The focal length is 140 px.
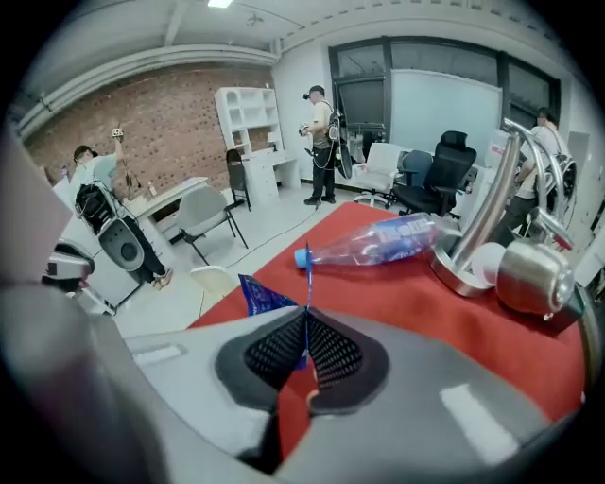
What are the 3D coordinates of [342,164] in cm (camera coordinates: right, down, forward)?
(45.3, -89.9, 162.0)

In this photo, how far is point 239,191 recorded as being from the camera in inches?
86.44

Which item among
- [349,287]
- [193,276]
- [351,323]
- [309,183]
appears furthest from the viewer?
[309,183]

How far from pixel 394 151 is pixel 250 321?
2.286 m

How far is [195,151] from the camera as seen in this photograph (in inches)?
62.61

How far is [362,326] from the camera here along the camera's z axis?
0.073 metres

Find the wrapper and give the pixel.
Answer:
(258, 297)

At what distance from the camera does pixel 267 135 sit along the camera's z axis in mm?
2326

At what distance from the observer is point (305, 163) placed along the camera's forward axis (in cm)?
260.3

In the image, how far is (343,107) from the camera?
1.921 m

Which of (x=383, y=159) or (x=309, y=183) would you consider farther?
(x=309, y=183)

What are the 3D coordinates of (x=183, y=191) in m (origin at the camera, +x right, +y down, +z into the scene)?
(-1.404, -0.533, 1.304)

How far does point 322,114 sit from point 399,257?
186.8 centimetres

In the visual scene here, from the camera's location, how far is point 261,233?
1.670 meters

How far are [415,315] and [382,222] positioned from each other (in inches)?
5.59

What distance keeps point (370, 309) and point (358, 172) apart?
6.963 ft

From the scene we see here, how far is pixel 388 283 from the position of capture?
0.639 feet

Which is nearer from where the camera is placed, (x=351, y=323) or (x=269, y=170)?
(x=351, y=323)
